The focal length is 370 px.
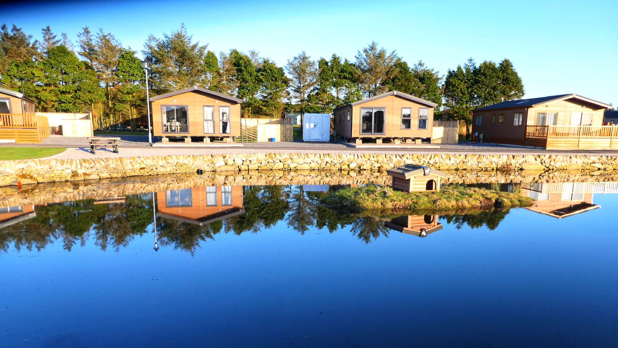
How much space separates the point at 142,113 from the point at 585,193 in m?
39.2

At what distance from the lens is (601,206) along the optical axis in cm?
1207

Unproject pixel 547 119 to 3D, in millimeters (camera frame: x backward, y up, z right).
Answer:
(-25781, 3832, 16815)

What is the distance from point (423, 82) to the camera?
39.6 metres

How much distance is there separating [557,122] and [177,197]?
2619 cm

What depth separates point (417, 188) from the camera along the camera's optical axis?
12.4 m

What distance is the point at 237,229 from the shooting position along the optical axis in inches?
368

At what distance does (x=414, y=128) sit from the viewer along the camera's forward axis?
24828 millimetres

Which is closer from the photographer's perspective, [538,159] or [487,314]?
[487,314]

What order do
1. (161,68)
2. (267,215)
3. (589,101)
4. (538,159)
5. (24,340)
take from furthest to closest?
(161,68)
(589,101)
(538,159)
(267,215)
(24,340)

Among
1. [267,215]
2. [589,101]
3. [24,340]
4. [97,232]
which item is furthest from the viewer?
[589,101]

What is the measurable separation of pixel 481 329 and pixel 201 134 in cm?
2077

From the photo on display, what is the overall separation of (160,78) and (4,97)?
16480mm

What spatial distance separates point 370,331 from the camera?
15.7ft

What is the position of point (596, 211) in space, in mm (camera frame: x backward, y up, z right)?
(-11359, -1172, 8947)

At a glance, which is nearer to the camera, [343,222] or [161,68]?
[343,222]

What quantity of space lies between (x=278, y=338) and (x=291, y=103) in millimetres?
35337

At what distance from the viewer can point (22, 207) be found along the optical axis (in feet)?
35.4

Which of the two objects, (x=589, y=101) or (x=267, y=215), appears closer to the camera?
(x=267, y=215)

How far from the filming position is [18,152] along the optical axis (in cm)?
1574

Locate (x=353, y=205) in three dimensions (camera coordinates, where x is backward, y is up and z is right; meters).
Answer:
(-11.48, -0.98, 1.42)

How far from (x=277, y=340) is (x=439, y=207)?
797 centimetres

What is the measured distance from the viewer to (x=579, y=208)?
11812mm
